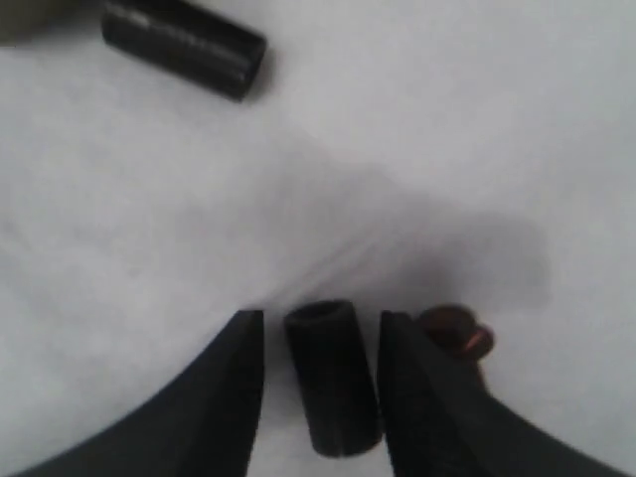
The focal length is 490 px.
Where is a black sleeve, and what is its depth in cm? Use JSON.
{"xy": [333, 382], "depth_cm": 11.2}
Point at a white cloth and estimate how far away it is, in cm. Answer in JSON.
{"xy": [397, 149], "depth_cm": 12.9}
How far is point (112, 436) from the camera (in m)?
0.07
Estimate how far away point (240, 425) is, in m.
0.09
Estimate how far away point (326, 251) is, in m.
0.13
